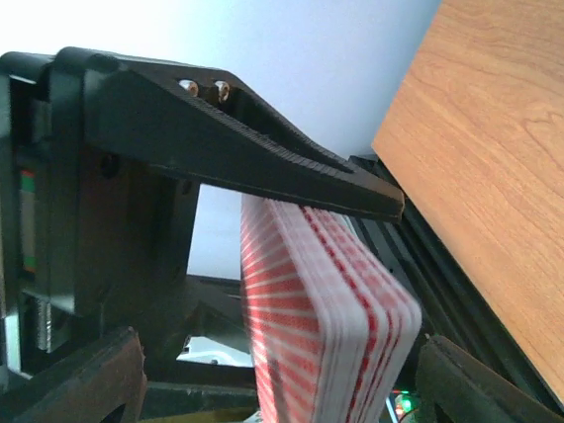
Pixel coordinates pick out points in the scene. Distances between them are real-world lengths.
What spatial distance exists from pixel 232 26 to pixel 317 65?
0.11 m

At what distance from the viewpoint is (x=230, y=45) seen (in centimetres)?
45.9

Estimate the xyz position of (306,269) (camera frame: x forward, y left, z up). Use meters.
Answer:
(0.071, -0.004, -0.011)

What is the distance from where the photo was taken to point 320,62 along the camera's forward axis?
0.48 meters

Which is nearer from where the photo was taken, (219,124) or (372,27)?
(219,124)

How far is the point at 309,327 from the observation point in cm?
6.4

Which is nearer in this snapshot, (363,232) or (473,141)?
(473,141)

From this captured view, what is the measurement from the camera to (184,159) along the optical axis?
8.9 centimetres

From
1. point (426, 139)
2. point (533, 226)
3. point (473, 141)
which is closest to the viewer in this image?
point (533, 226)

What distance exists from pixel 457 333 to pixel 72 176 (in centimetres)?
32.2

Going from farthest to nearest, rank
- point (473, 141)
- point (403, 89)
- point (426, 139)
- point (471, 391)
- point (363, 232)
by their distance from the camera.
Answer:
point (363, 232) > point (403, 89) > point (426, 139) > point (473, 141) > point (471, 391)

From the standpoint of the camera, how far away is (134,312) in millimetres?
135

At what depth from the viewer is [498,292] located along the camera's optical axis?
0.29m

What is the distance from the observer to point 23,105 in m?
0.09

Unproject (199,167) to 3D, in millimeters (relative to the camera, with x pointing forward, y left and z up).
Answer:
(90, 19, 10)

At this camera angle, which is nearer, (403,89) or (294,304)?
(294,304)

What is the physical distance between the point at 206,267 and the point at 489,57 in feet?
1.73

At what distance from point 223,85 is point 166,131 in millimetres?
36

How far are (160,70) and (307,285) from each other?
0.06 m

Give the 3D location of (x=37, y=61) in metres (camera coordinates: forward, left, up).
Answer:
(0.089, 0.057, 0.035)

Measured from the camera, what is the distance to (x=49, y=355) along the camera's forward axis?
122mm

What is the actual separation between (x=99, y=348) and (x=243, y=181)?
46mm

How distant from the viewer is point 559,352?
0.24 metres
